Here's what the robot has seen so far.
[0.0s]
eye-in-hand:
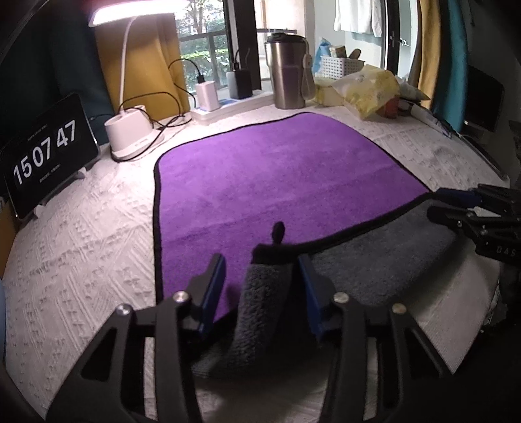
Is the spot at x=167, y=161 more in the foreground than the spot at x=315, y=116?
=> Yep.
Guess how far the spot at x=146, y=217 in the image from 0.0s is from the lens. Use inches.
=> 7.3 in.
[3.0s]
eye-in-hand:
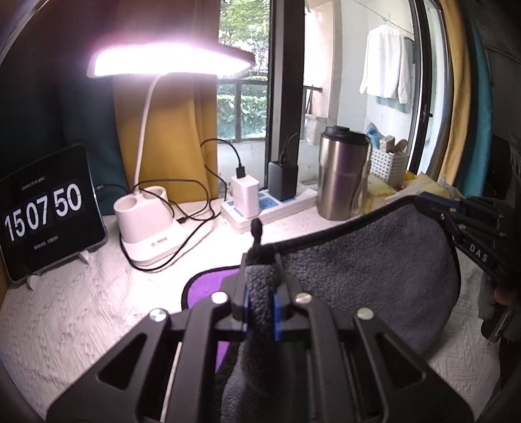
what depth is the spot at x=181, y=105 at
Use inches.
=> 9.5 in.
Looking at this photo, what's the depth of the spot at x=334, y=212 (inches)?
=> 13.7 in.
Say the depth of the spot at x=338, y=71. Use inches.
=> 66.6 in.
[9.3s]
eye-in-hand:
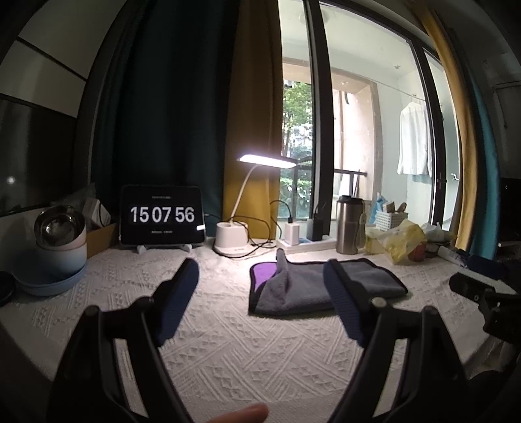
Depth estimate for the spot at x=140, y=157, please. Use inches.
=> 21.4 in.
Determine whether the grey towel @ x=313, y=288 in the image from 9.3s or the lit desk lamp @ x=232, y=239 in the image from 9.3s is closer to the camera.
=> The grey towel.
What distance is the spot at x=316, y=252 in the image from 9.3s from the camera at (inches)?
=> 22.1 in.
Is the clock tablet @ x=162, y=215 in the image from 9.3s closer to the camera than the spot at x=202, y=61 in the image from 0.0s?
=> Yep.
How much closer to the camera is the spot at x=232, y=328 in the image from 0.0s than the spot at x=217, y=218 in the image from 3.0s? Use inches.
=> 10.0 in.
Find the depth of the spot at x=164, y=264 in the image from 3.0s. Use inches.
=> 9.5 in.
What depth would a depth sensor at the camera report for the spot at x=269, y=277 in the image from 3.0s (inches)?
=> 3.6 in.
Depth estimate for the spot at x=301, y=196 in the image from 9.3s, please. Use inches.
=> 99.1 in.
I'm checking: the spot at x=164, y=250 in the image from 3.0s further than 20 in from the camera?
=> Nope.
